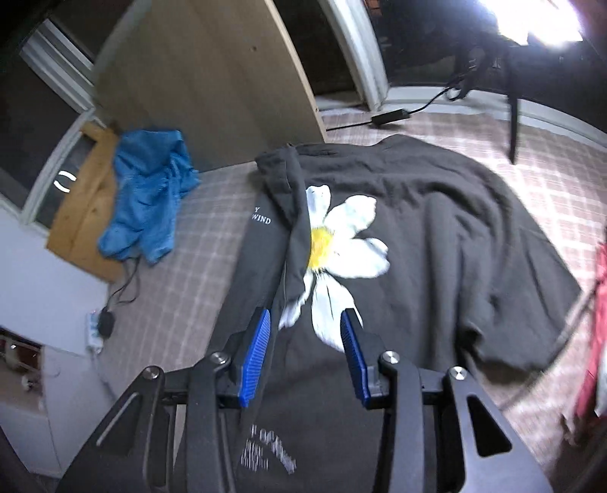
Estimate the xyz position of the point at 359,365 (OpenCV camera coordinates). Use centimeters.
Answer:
(2.0, 4.0, 7.4)

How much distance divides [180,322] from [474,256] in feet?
1.39

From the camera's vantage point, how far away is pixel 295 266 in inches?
10.78

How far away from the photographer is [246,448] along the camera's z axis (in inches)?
8.18

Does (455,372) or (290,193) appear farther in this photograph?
(290,193)

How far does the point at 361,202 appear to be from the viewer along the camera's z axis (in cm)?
28.5

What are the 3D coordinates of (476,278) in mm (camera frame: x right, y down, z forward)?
(177, 27, 189)

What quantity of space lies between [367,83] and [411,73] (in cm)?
10.0

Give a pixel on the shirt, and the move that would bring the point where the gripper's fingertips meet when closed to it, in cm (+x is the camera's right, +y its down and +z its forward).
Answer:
[436, 243], offset (14.3, -4.7, 9.4)

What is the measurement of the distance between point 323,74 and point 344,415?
53.4 cm

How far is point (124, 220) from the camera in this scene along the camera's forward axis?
48.1 centimetres

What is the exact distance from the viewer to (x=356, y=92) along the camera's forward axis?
1.199 feet

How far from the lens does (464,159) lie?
0.24 m

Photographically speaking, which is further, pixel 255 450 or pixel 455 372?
pixel 255 450

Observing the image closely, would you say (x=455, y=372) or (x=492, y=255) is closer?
(x=455, y=372)

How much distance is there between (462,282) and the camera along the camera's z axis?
196mm

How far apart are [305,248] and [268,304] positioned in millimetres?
81

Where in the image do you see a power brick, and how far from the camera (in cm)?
[391, 116], 31.2 cm

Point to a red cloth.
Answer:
(596, 322)

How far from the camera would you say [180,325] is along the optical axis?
33.4cm
